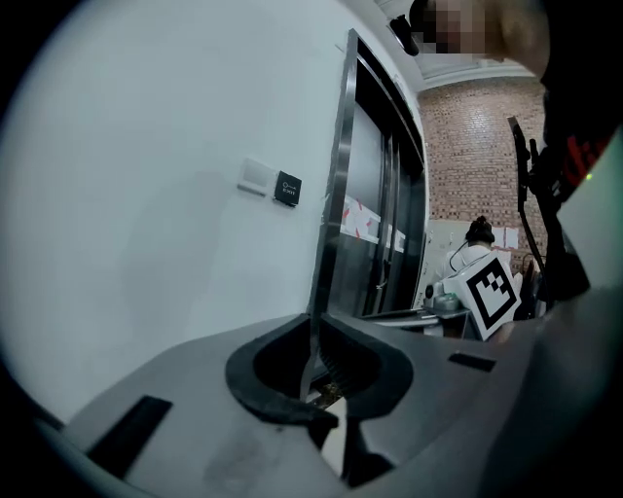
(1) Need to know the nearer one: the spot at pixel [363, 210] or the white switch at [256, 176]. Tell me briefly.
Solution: Going with the white switch at [256, 176].
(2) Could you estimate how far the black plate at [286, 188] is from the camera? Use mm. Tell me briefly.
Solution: It's roughly 407 millimetres from the lens.
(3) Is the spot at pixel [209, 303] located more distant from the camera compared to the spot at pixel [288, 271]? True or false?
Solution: false
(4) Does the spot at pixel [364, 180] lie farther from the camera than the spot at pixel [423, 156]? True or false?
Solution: false
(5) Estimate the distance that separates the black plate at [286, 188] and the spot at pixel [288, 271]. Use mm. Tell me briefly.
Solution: About 253 millimetres apart.
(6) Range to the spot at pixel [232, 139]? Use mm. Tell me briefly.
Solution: It's roughly 289 millimetres from the lens.
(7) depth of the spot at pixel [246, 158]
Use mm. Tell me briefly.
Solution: It's 323 millimetres away.
